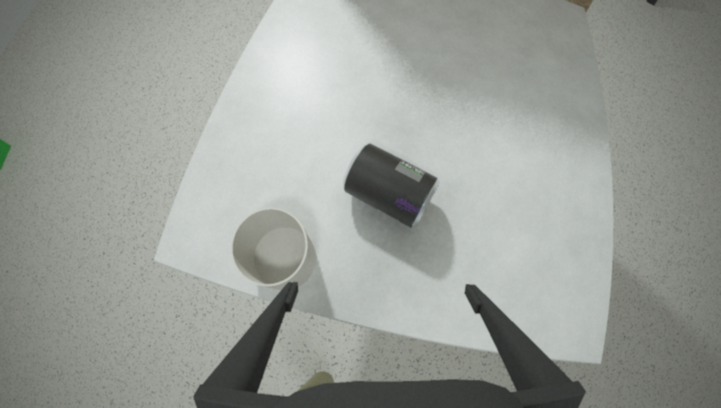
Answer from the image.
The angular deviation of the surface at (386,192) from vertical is 52°.
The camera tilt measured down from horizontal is 71°.
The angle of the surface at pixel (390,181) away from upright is 75°.
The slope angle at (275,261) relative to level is 0°.
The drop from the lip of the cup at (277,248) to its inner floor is 7.6cm.
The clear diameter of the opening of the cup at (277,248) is 8.9cm.
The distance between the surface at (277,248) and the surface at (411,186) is 20.0cm.
